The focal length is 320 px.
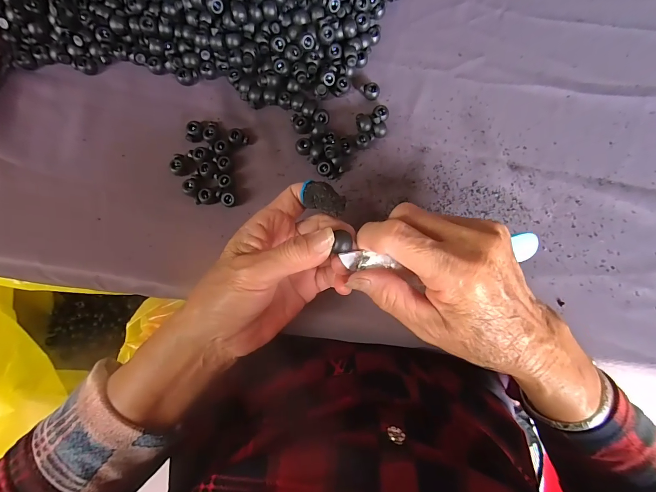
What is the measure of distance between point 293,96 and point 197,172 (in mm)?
115

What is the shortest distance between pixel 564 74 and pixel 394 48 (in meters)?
0.18

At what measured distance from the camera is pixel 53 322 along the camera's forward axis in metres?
0.60

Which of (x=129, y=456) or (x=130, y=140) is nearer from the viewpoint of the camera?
(x=129, y=456)

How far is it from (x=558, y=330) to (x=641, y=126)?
0.942ft

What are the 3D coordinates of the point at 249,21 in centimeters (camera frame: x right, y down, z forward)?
(-7.3, -21.1, 30.3)

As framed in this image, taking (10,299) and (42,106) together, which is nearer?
(42,106)

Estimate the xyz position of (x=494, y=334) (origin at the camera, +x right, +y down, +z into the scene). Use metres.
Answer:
(0.092, 0.049, 0.178)

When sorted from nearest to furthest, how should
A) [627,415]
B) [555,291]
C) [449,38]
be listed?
[627,415] → [555,291] → [449,38]

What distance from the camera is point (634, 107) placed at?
0.34m

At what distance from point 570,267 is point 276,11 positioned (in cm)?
36.6

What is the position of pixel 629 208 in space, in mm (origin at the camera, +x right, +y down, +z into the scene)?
(296, -36, 317)

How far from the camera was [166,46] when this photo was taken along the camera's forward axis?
0.31 metres

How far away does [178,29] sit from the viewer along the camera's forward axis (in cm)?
31.4

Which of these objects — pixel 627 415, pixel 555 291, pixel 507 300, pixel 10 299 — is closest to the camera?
pixel 507 300

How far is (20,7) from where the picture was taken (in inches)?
11.80

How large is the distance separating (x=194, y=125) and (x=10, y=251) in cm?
19.9

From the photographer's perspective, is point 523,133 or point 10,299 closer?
point 523,133

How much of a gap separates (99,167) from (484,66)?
0.40m

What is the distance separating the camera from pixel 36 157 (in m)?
0.30

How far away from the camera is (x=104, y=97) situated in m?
0.32

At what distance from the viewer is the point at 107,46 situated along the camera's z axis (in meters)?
0.31

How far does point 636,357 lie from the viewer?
0.976 feet
